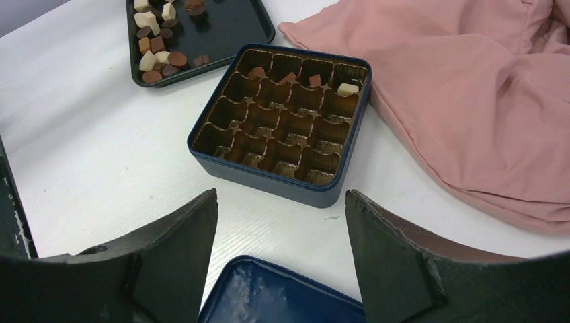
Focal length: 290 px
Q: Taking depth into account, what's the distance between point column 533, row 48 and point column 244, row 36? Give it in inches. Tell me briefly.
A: 16.3 inches
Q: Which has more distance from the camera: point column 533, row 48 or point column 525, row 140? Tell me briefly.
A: That would be point column 533, row 48.
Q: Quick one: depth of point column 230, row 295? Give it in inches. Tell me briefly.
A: Somewhere near 12.0 inches.
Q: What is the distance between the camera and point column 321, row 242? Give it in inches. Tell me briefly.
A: Close to 12.6 inches.
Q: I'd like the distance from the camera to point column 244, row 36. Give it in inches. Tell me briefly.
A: I'd estimate 19.5 inches.
